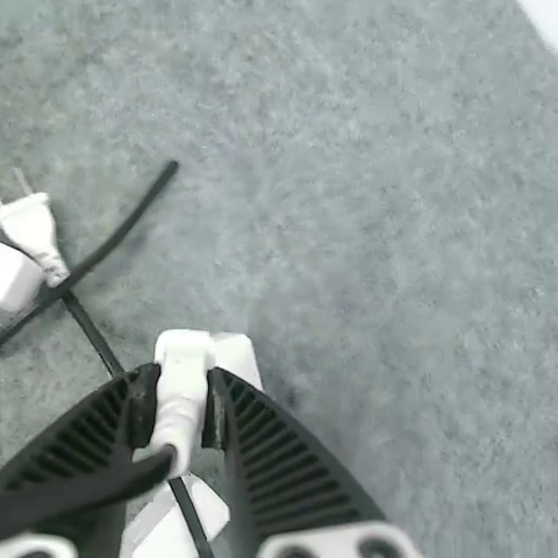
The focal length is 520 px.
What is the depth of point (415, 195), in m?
0.280
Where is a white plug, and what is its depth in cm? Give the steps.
Position in the image: (24, 220)
Opposite edges: (11, 240), (49, 206)
Size in the image = √((49 − 11)² + (240 − 206)²) = 51 px
Real size ≈ 2.1 cm
Depth = focal length × real size ÷ size in the image = 520 × 2.1 ÷ 51 = 21.4 cm
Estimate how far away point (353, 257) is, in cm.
26.6
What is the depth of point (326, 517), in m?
0.078
